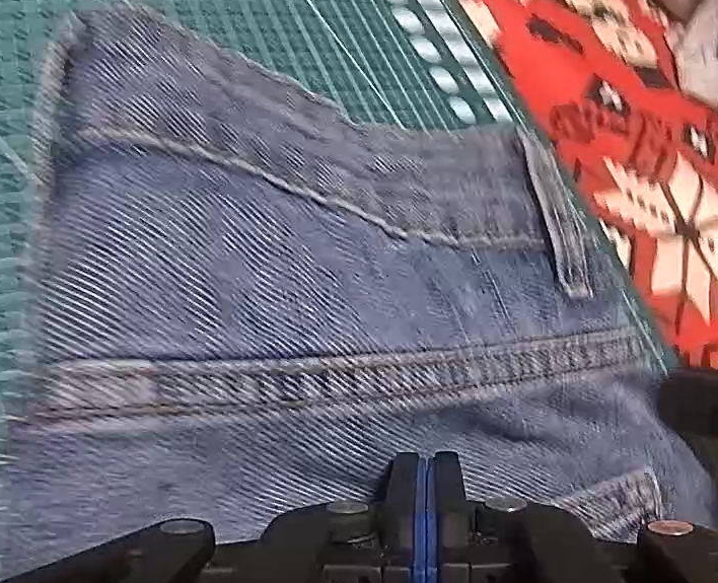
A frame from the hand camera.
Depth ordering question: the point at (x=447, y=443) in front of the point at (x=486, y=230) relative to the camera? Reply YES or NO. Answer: YES.
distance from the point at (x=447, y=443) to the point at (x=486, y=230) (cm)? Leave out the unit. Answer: 6.6
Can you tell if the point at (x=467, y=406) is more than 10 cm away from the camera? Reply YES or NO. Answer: YES.
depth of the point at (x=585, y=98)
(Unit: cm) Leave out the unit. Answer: 32.7
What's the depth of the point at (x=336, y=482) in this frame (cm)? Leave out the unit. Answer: 15.4
